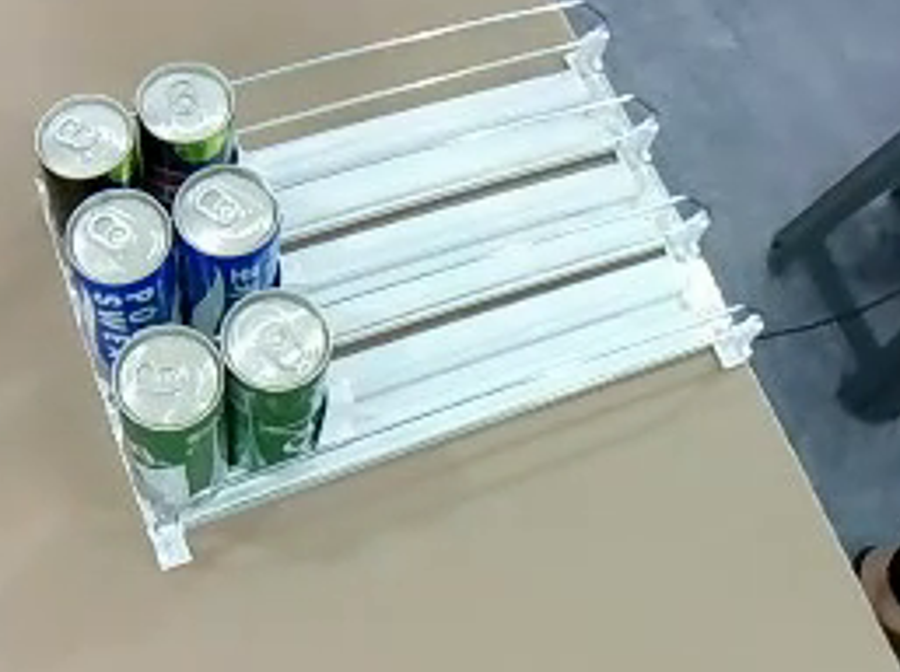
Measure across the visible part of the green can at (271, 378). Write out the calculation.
True size ≈ 4.5 cm
Opposite edges: (229, 378), (327, 378)
Size in the image = 327 − 229 = 98 px
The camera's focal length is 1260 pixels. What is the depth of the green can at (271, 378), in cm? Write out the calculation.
Depth = focal length × true size / size in the image = 1260 × 4.5 / 98 = 57.9 cm
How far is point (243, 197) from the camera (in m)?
0.593
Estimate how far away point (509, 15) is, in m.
0.846
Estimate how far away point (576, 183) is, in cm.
80.2
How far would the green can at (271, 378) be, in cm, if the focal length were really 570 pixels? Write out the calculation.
Depth = focal length × true size / size in the image = 570 × 4.5 / 98 = 26.2 cm
